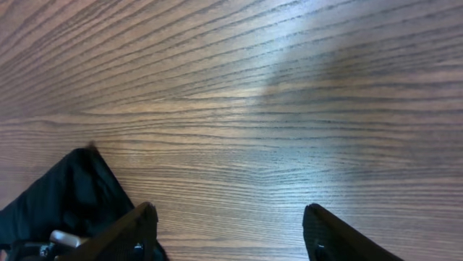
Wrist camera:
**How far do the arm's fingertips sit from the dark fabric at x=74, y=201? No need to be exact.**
10 in.

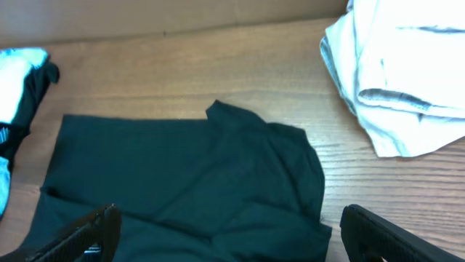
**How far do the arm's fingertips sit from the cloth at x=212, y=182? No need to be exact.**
13 in.

